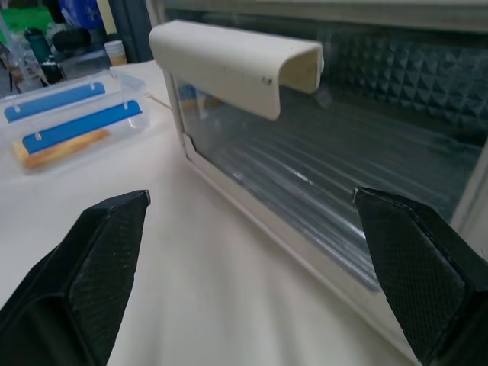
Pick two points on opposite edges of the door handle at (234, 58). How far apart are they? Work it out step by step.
True span ≈ 4.1 cm
Edge pixels: (228, 102), (239, 30)
Apparent span = √((239 − 228)² + (102 − 30)²) = 73 px
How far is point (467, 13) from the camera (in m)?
0.092
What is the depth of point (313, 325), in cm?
18.9
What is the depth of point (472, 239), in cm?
10.3
